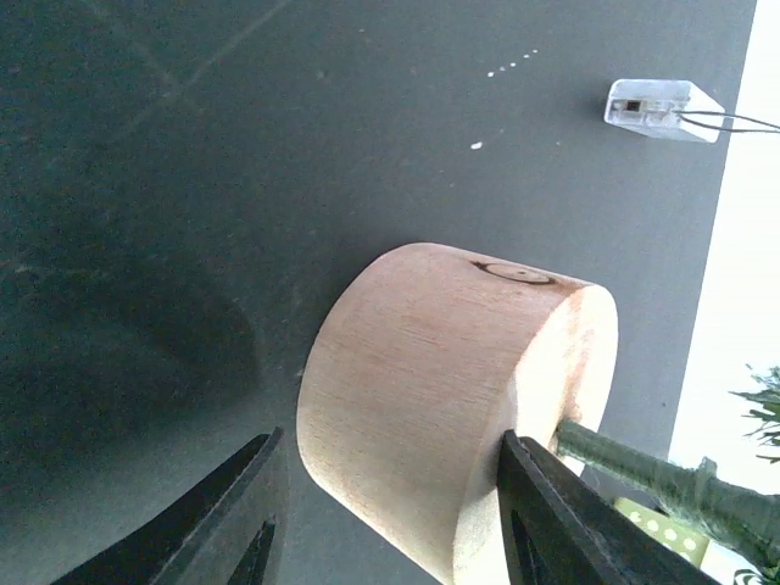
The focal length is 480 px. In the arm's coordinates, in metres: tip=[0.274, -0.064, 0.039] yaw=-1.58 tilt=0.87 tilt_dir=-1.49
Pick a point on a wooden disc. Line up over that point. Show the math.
Wooden disc: pixel (451, 389)
Where the gripper would land: (394, 461)
Gap right in the image ≈ 0.011 m
Gap up in the image ≈ 0.013 m
Image right, in the arm's axes = (cos(yaw), sin(yaw)) = (cos(-1.58), sin(-1.58)) = (-0.009, -1.000)
Image up, in the arm's axes = (-sin(yaw), cos(yaw)) = (1.000, -0.009)
Move = gap right * image right + gap up * image up = 0.011 * (-0.009, -1.000) + 0.013 * (1.000, -0.009) = (0.013, -0.011) m
Target = tip + move = (0.274, -0.064) + (0.013, -0.011) = (0.287, -0.075) m
Distance to move = sqrt(0.013^2 + (-0.011)^2) = 0.017 m
Already lined up (within 0.02 m)? 0.017 < 0.02, so yes
